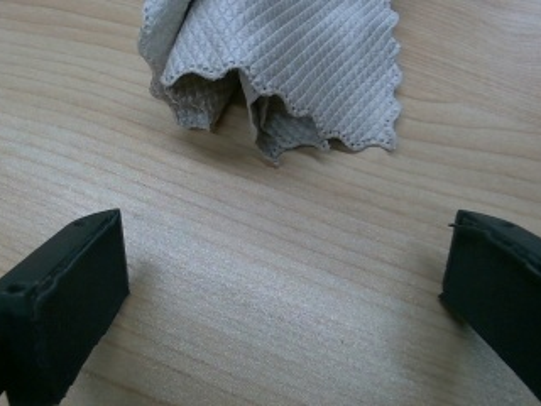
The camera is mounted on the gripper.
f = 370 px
Tell me the distance from the camera to point (161, 58). Measure in inches. A rough figure will do. Digits only. 4
How far off is the cloth seen at (284, 68) from whoever took this picture? Measure in inches. A rough figure will do. Digits only. 4
What's the range from the camera to point (156, 39)? Measure in inches. A rough figure will do. Digits only. 4
